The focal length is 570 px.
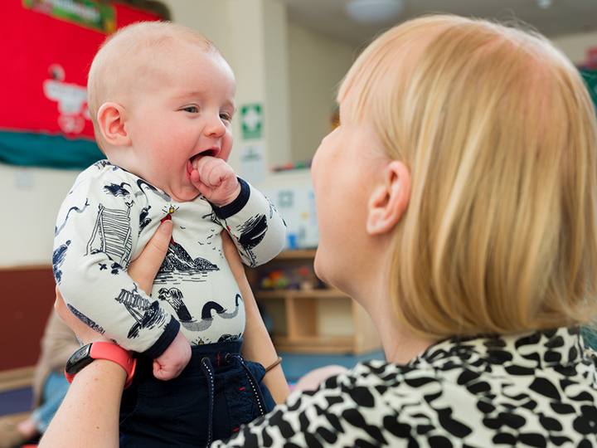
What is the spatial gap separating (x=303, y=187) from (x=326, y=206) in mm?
4971

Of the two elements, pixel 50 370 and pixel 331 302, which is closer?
pixel 50 370

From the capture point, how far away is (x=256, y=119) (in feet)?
20.0

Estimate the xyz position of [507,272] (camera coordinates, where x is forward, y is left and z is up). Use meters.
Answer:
(0.60, -0.22, -0.05)

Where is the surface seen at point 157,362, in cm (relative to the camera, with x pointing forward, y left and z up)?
(84, 21, -21)

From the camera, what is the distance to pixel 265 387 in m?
0.97

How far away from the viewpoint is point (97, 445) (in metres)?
0.75

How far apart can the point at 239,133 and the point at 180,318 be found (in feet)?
18.0

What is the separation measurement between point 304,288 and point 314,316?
0.45 meters

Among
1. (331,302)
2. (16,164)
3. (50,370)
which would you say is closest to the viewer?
(50,370)

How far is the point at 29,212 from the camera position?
4.45 metres

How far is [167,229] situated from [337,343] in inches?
179

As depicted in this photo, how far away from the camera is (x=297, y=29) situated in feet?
23.0

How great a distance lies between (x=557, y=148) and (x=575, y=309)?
7.6 inches

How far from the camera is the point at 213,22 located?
605cm

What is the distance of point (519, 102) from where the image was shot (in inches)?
23.9

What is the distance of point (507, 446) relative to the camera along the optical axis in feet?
1.84

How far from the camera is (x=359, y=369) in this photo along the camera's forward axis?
0.61 meters

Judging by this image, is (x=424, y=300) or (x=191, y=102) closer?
(x=424, y=300)

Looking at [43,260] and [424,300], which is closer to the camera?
[424,300]

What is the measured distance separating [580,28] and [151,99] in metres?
7.95

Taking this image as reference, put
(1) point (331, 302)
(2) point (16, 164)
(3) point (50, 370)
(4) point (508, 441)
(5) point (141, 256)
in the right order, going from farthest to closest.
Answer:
1. (1) point (331, 302)
2. (2) point (16, 164)
3. (3) point (50, 370)
4. (5) point (141, 256)
5. (4) point (508, 441)

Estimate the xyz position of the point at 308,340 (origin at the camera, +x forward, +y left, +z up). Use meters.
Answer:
(5.43, -0.10, -1.12)
